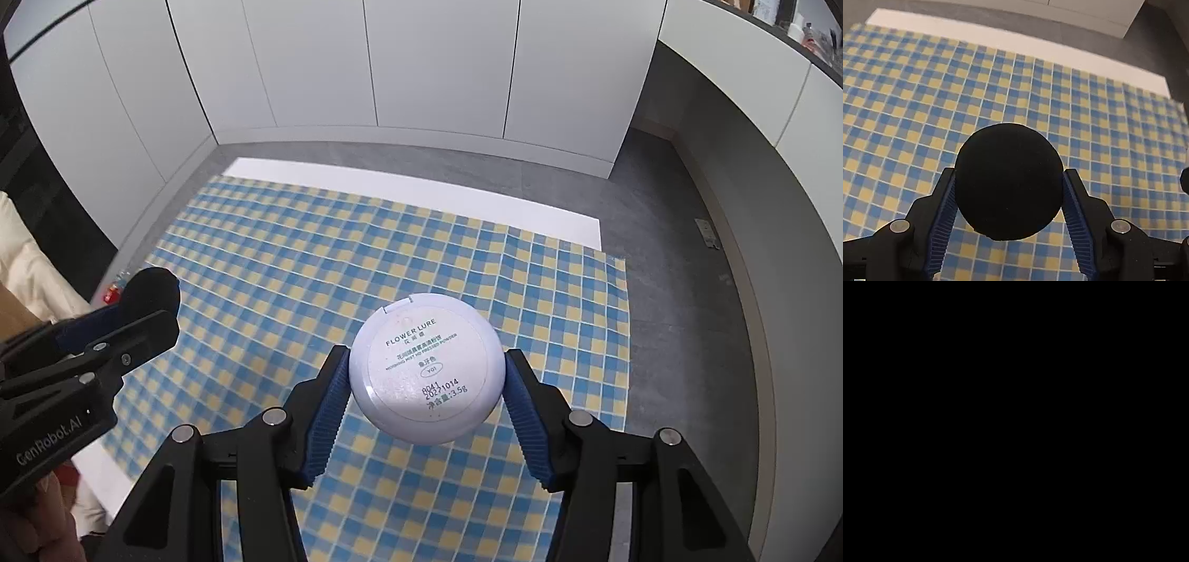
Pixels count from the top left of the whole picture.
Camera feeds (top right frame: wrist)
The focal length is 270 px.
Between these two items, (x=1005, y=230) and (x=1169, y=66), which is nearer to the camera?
(x=1005, y=230)

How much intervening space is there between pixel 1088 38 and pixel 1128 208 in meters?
1.069

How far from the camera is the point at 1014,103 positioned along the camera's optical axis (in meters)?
0.337

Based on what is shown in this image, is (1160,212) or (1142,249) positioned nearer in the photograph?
(1142,249)

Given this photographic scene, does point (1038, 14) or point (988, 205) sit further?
point (1038, 14)

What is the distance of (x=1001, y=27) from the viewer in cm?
108.1

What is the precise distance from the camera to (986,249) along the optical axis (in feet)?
0.818

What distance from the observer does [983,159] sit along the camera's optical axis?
0.108 meters

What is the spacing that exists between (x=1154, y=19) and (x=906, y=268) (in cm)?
189.8

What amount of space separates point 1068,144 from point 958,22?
10.13 inches

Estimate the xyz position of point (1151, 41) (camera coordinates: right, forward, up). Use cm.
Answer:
(79.7, 131.7, 55.1)

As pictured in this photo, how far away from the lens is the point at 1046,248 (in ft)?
0.859

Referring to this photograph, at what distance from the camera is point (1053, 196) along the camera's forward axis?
10.9 centimetres

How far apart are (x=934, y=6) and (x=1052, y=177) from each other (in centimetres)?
121.0

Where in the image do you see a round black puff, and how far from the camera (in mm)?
(1008, 181), 106 mm

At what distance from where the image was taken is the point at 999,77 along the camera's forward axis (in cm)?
35.2

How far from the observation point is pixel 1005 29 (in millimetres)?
1079

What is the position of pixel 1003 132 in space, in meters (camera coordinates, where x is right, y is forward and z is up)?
(-0.006, 0.113, 0.003)
